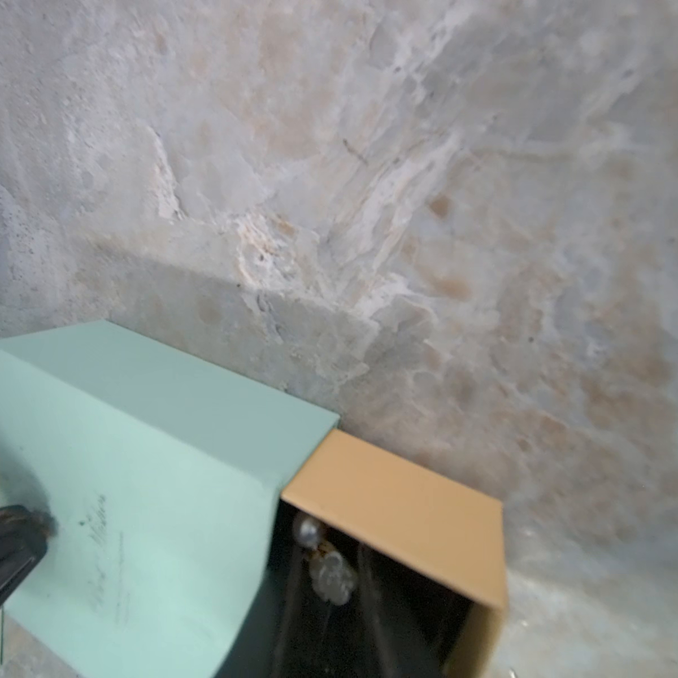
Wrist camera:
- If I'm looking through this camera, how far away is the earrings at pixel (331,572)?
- 3.5 inches.
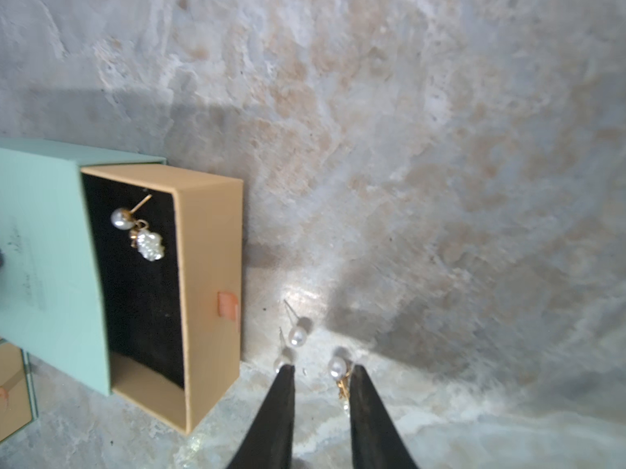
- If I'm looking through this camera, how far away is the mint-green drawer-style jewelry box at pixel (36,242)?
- 4.4 inches.
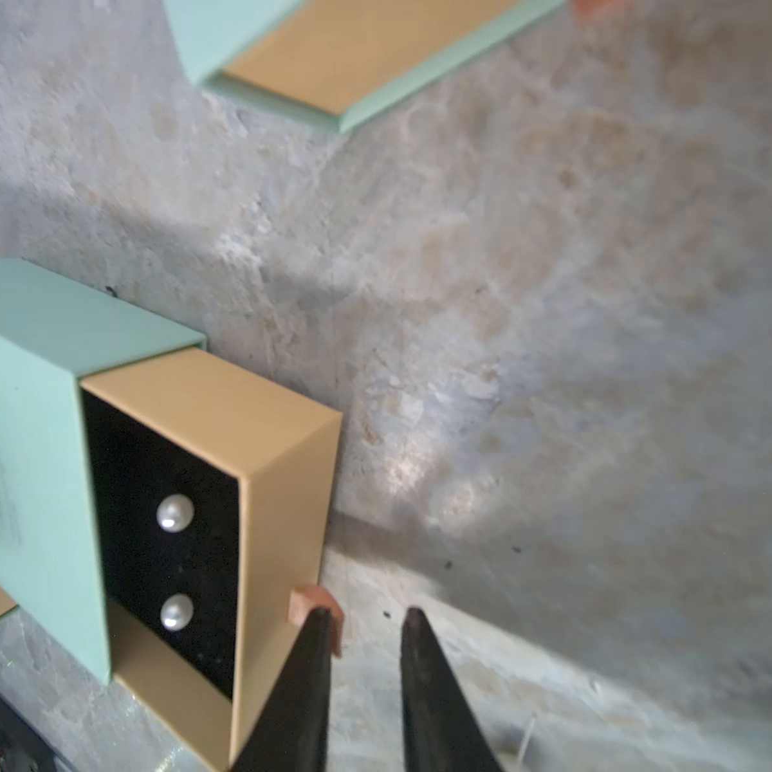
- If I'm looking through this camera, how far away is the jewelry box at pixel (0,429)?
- 4.4 inches.
